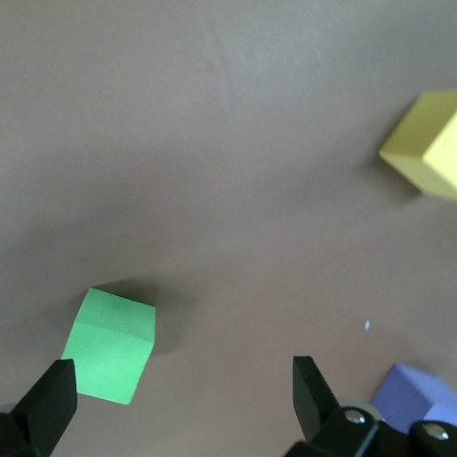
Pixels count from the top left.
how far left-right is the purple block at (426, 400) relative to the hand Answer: 8.4 inches to the right
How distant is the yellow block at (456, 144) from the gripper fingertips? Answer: About 9.7 inches
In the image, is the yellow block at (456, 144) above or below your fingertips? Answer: Above
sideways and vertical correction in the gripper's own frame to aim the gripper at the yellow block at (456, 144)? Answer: 7.5 inches to the right and 4.3 inches up
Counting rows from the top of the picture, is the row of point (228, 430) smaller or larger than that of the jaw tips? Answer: Larger
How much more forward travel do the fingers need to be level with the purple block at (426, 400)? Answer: About 6.4 inches
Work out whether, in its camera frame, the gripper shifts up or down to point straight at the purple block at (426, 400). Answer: Down
